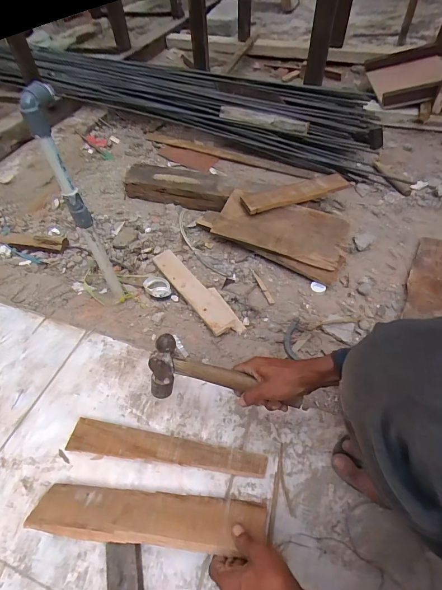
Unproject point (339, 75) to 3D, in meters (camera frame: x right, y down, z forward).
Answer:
(0.600, -1.106, 1.603)

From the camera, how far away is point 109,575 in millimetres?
431

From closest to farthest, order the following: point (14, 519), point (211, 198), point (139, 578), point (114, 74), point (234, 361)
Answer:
point (139, 578) < point (14, 519) < point (234, 361) < point (211, 198) < point (114, 74)

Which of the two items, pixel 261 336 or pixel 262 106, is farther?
pixel 262 106

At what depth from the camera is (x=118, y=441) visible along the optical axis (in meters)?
0.549

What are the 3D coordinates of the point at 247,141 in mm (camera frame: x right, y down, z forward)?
(102, -588, 1220)

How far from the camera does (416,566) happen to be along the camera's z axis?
0.450 meters

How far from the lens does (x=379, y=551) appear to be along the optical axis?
459 millimetres

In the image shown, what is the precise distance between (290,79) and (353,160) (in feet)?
2.368

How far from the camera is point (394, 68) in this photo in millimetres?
1371

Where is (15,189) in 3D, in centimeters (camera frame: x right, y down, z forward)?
(-76.4, -39.3, 118.3)

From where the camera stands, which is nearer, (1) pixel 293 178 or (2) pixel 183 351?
(2) pixel 183 351

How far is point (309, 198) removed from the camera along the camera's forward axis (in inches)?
37.29

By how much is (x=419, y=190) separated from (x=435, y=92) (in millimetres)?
499

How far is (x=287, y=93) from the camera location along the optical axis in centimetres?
123.7

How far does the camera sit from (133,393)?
62.2 centimetres

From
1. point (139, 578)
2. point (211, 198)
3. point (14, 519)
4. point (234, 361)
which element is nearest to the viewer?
point (139, 578)

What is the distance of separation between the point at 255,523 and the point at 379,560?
0.183 m

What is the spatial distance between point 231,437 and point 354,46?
2.144 meters

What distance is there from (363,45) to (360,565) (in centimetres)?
224.3

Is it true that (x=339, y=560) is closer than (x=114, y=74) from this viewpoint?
Yes

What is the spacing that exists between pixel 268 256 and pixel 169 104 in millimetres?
936

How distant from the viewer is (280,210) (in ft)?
3.002
